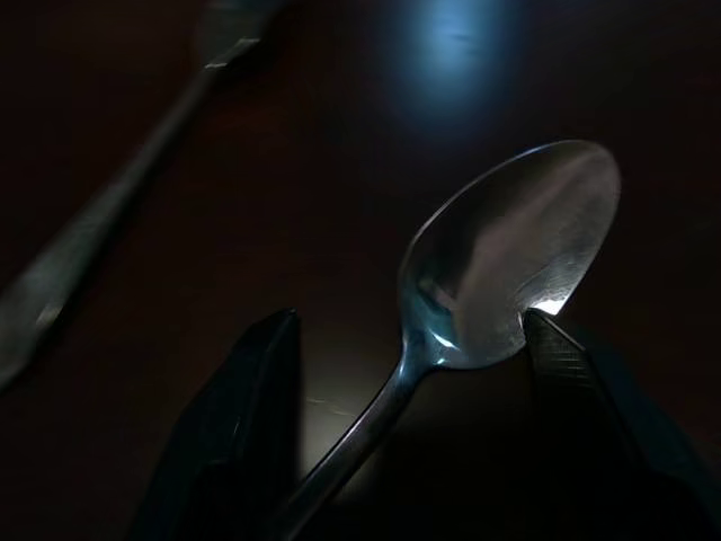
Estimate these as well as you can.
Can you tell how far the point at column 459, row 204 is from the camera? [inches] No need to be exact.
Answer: 4 in
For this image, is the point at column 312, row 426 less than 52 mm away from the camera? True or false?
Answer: False
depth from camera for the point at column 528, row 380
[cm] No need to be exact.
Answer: 10 cm
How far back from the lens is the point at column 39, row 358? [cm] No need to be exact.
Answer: 10 cm
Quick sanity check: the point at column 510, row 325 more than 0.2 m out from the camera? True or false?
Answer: False
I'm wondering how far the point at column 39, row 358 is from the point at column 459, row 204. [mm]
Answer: 104 mm
